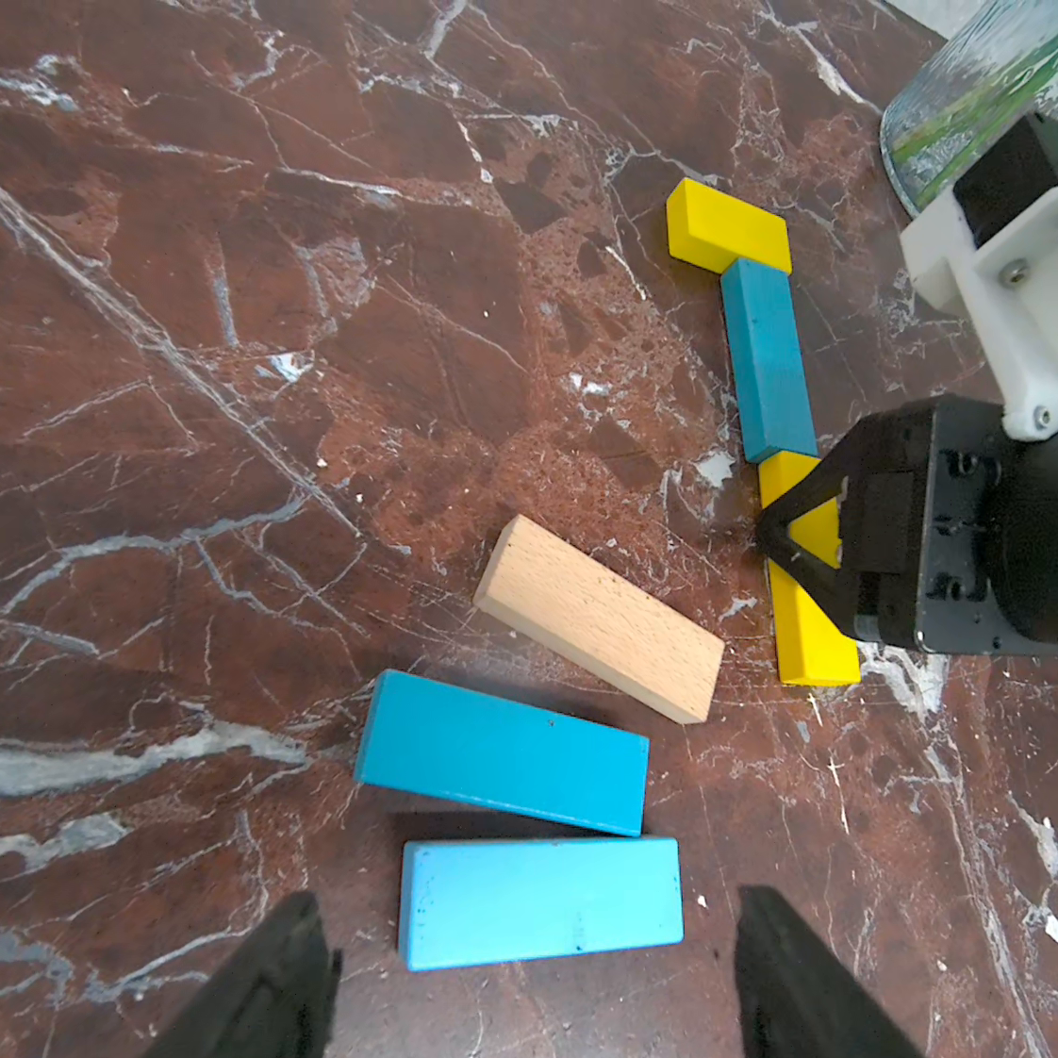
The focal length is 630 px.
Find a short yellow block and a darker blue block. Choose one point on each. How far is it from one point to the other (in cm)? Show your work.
Short yellow block: at (719, 229), depth ≈ 28.9 cm
Darker blue block: at (756, 289), depth ≈ 29.0 cm
Gap in the image plane ≈ 3.1 cm
Depth gap = 29.0 - 28.9 = 0.1 cm
Distance = sqrt(gap in the image plane^2 + depth gap^2) = sqrt(3.1^2 + 0.1^2) = 3.1 cm
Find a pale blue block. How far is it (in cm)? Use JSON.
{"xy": [499, 901], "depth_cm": 17.8}
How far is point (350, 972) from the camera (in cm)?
17.2
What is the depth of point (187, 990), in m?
0.157
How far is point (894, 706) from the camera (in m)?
0.280
